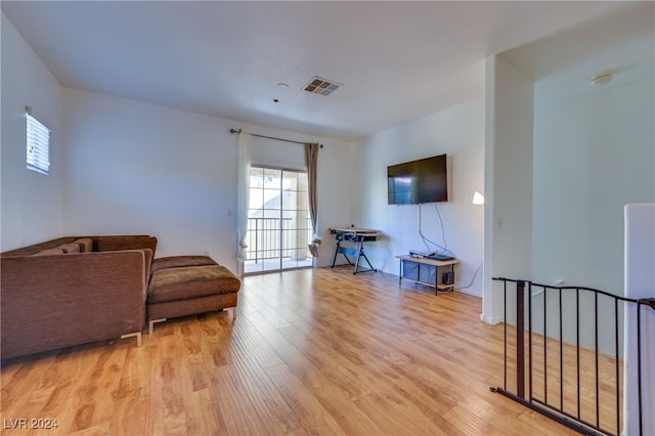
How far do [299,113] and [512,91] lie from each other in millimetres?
2833

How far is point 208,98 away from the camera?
12.5ft

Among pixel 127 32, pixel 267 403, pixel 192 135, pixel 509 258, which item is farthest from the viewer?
pixel 192 135

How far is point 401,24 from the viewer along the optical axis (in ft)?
7.47

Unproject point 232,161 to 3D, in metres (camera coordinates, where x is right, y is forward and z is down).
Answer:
(-1.65, 4.76, -0.99)

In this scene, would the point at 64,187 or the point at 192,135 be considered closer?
the point at 64,187

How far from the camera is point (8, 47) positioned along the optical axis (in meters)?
2.28

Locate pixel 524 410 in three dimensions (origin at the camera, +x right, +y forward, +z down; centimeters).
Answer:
(112, 154, 109)

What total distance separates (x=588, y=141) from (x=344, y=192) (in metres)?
4.00

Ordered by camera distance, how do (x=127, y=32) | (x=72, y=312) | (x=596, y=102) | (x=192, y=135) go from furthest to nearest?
(x=192, y=135) > (x=596, y=102) > (x=127, y=32) > (x=72, y=312)

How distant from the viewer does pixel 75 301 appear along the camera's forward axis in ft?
6.66

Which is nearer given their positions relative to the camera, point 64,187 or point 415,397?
point 415,397

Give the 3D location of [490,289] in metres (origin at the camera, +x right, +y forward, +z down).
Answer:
(1.65, 2.76, 0.72)

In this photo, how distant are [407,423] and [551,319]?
3407mm

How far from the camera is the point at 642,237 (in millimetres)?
1220

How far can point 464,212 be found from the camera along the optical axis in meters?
3.99

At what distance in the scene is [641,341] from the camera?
48.9 inches

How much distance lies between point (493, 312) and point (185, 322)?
3.13m

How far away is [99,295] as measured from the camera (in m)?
2.11

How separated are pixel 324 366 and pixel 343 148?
16.1ft

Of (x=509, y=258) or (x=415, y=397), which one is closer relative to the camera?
(x=415, y=397)

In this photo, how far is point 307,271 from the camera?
17.4 feet

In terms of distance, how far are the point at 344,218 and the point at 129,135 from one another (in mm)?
4100
